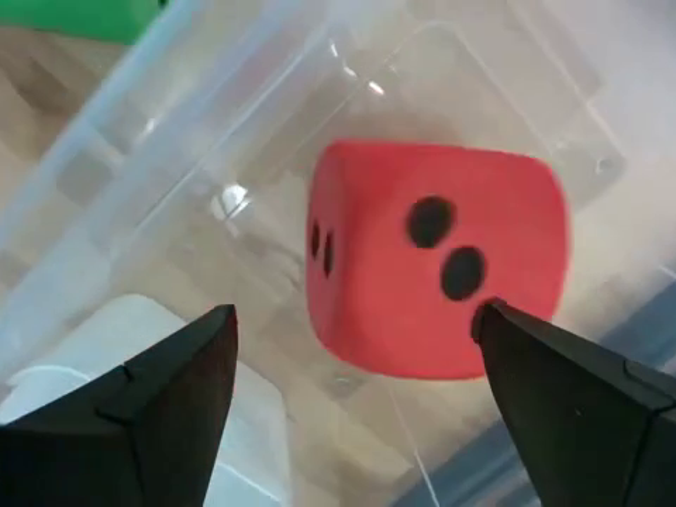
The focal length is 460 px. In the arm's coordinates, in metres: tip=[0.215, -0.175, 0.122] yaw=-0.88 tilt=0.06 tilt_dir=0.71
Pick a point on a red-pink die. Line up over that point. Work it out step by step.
Red-pink die: pixel (431, 261)
Going straight down, the gripper lands at: (357, 268)
Offset right in the image ≈ 0.025 m
Offset up in the image ≈ 0.001 m
Image right, in the arm's axes = (cos(yaw), sin(yaw)) = (cos(-0.88), sin(-0.88)) = (0.637, -0.771)
Image up, in the arm's axes = (-sin(yaw), cos(yaw)) = (0.771, 0.637)
Move = offset right × image right + offset up × image up = 0.025 × (0.637, -0.771) + 0.001 × (0.771, 0.637) = (0.017, -0.019) m
Goal = tip + move = (0.215, -0.175) + (0.017, -0.019) = (0.232, -0.194) m
Length of the move = √(0.017² + (-0.019)²) = 0.025 m
Lined up before the move (within 0.02 m)? 0.025 ≥ 0.02, so no
